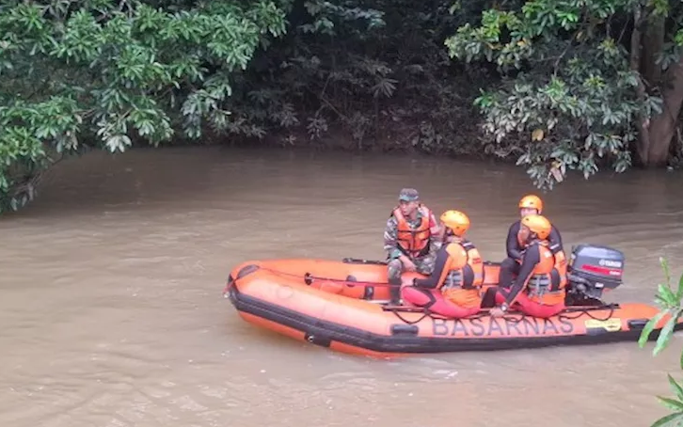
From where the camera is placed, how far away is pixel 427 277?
266 inches

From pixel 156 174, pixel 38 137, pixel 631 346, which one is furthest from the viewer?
pixel 156 174

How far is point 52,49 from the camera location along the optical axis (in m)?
9.14

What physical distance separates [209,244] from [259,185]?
8.88ft

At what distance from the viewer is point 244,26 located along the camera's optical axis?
386 inches

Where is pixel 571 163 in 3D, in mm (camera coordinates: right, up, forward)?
(2204, 481, 8959)

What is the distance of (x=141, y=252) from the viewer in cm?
869

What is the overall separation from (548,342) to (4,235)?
5.37 metres

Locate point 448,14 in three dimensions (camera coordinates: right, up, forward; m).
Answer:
(1.56, 2.91, 13.68)

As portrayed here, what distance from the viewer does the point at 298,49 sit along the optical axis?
13.8 m

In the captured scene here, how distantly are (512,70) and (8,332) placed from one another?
28.2ft

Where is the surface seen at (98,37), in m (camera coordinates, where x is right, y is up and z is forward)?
(-2.26, 1.65, 8.94)

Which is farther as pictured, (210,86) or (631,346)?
(210,86)

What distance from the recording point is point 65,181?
39.0 ft

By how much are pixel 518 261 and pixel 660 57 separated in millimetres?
3642

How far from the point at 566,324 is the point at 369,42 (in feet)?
27.6

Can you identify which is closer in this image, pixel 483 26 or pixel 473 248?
pixel 473 248

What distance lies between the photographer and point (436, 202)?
10.7 meters

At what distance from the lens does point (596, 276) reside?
672cm

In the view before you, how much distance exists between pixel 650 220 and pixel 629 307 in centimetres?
330

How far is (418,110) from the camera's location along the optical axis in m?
14.0

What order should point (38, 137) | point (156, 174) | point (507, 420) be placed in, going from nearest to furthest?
point (507, 420) → point (38, 137) → point (156, 174)

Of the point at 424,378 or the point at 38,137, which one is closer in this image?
the point at 424,378
